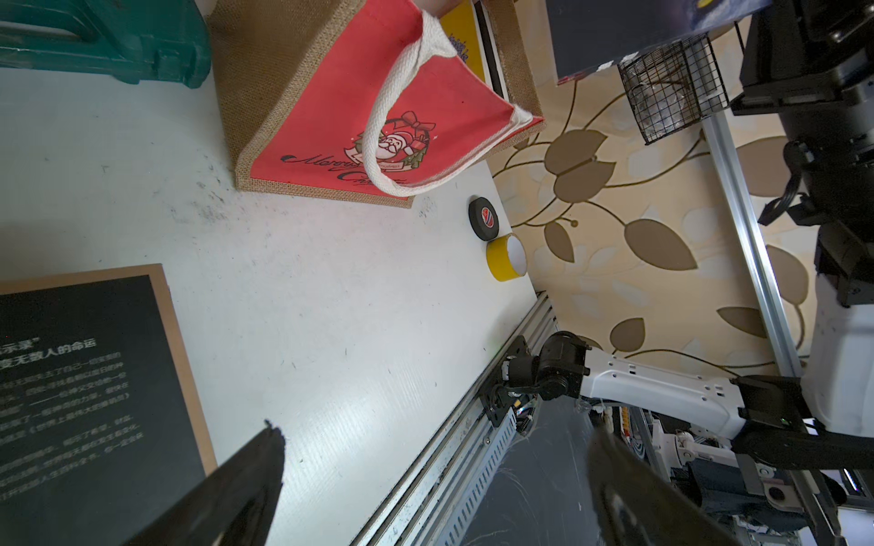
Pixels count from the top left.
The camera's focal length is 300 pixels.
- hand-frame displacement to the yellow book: right: 29 mm, then up: 175 mm, then forward: 394 mm
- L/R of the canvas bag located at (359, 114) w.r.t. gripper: left
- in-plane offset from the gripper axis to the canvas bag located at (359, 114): left: 67 mm, then up: 83 mm
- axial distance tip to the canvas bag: 237 mm
